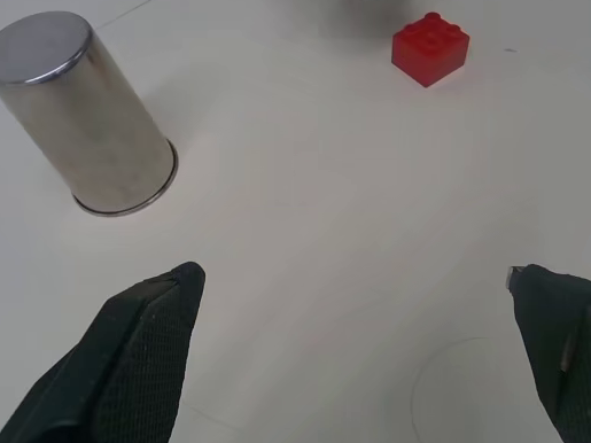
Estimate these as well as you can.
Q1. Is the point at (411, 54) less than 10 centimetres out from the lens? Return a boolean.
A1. False

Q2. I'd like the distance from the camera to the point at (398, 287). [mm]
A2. 193 millimetres

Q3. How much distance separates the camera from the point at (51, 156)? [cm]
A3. 21.4 centimetres

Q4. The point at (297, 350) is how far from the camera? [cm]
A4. 18.4 centimetres

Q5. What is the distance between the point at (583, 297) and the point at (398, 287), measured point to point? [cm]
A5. 12.2 centimetres

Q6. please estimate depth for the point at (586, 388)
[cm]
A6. 6.9 centimetres

